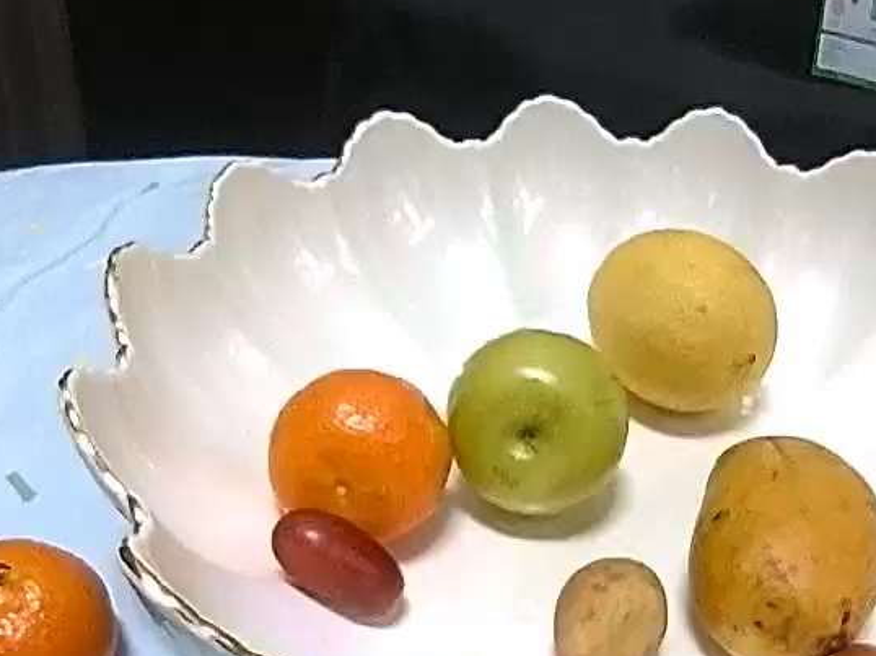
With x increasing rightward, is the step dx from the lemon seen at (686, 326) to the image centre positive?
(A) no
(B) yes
(A) no
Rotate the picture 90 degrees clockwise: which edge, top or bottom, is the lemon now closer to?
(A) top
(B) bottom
(B) bottom
